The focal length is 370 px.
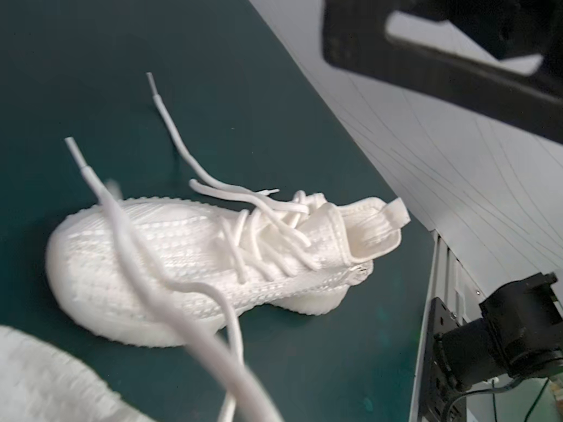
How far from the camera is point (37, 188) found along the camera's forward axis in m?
0.221

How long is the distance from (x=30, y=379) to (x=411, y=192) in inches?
26.71

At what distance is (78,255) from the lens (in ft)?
0.601

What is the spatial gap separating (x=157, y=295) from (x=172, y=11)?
1.200ft

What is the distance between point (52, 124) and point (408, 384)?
1.256 feet

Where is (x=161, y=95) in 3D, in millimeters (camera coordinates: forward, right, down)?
(349, -108, -96)

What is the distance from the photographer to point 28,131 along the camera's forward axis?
0.238 m

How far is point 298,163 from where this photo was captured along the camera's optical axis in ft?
1.525

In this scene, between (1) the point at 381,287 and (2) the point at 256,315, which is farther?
(1) the point at 381,287

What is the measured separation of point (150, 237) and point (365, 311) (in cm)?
25.8

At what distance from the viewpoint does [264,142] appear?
43.4 centimetres

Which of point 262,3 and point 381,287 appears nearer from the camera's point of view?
point 381,287

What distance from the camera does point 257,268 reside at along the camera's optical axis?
0.225m

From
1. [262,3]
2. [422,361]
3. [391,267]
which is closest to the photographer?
[422,361]

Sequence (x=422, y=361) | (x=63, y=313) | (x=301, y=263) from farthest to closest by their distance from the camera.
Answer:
1. (x=422, y=361)
2. (x=301, y=263)
3. (x=63, y=313)

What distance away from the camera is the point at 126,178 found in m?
0.270

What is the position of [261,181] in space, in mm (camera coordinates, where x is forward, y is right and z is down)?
(386, -19, -27)

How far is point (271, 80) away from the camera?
54.2 centimetres

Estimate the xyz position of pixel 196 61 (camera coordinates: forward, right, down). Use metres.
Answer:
(0.427, -0.092, -0.152)

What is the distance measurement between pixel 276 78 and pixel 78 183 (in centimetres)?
38.1

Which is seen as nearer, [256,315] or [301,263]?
[301,263]

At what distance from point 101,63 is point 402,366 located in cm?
39.3

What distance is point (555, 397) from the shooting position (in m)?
0.687
